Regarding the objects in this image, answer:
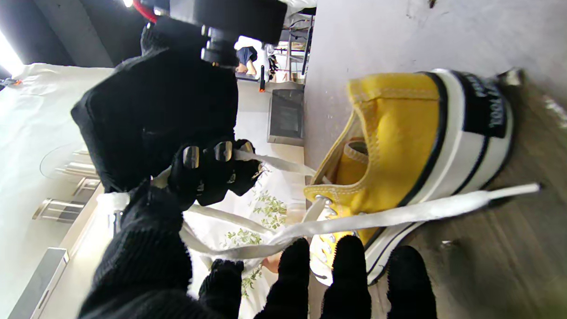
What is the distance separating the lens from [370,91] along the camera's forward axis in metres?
0.11

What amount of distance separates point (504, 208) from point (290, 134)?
2.414ft

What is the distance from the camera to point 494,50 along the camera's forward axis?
119 millimetres

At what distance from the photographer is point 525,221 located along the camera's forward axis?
9.4 cm

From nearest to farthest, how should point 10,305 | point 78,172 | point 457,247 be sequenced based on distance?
point 457,247
point 10,305
point 78,172

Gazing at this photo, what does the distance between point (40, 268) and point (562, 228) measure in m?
0.73

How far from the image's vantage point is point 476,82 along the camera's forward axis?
11.0cm

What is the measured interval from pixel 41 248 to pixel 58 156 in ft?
0.83

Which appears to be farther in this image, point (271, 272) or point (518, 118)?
point (271, 272)

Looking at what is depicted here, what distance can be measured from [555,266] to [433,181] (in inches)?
1.79

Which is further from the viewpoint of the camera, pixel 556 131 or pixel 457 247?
pixel 457 247

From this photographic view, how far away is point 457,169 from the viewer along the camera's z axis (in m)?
0.11

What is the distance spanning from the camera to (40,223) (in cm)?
53.9

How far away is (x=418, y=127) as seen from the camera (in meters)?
0.10

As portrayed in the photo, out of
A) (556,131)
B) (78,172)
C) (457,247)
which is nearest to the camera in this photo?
(556,131)

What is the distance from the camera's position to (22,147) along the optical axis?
2.127 feet

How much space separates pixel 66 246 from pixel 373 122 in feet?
2.24

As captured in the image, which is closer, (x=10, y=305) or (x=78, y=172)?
(x=10, y=305)

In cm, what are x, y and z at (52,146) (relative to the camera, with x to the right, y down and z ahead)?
(-63.3, -3.6, 66.2)

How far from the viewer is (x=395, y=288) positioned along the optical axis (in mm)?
103

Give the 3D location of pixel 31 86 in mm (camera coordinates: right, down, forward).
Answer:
(-816, -236, 789)

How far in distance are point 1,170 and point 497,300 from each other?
95.0 cm

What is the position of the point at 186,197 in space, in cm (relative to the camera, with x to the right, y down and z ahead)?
(-6.5, 2.6, 16.7)
